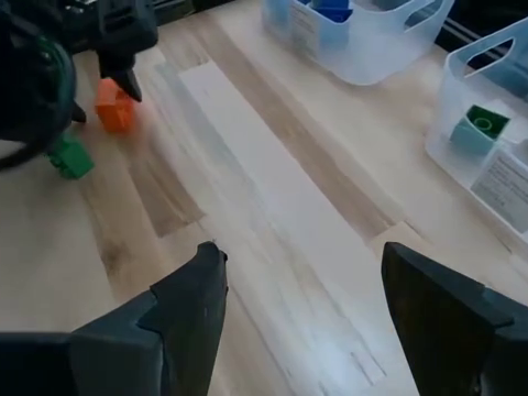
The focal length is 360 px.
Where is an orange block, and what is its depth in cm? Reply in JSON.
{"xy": [114, 102], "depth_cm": 32.6}
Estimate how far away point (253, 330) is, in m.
0.234
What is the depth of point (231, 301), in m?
0.245
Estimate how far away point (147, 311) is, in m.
0.065
